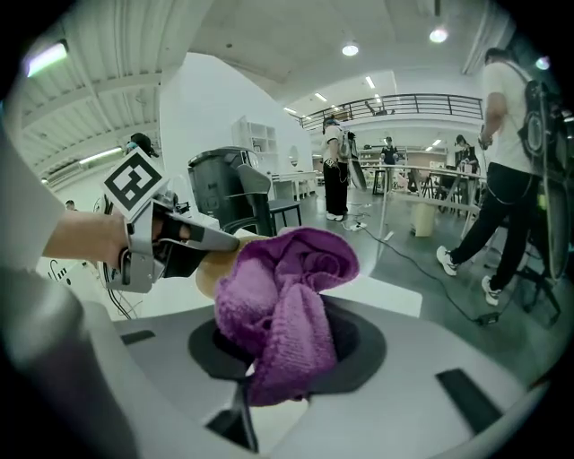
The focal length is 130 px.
**Question:** how far the spot at pixel (378, 128) from the spot at pixel (266, 132)
In feet, please. Tell me briefly.
**Answer:** Somewhere around 12 feet.

**Question:** Camera-to-spot at pixel (378, 128) range in feet? Tell me briefly.
**Answer:** Approximately 11 feet.

**Question:** Estimate depth: the spot at pixel (253, 116). In feet, please. Answer in a sentence.
**Answer:** Its depth is about 7 feet.

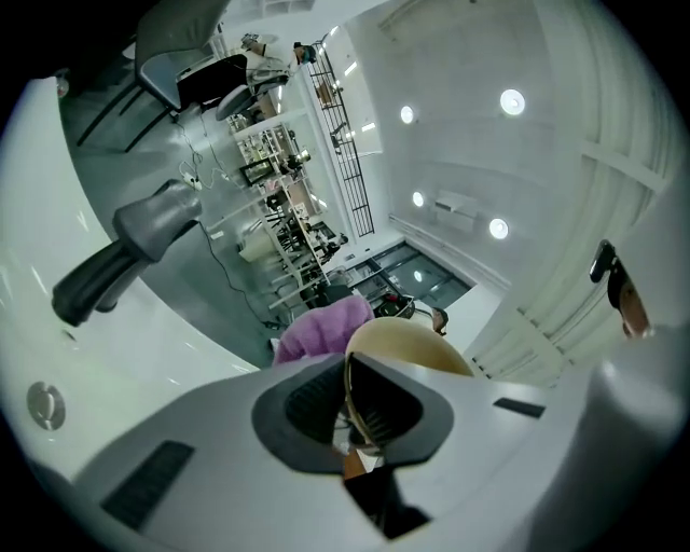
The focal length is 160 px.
**Question:** how far the spot at pixel (263, 348) from the spot at pixel (352, 160)
In feet, please. Tell me briefly.
**Answer:** Somewhere around 19 feet.

**Question:** Camera-to-spot at pixel (225, 184) range in feet? Tell me briefly.
**Answer:** Approximately 6 feet.

**Question:** Estimate depth: the spot at pixel (410, 232). In feet, please. Answer in a sentence.
**Answer:** Its depth is about 19 feet.

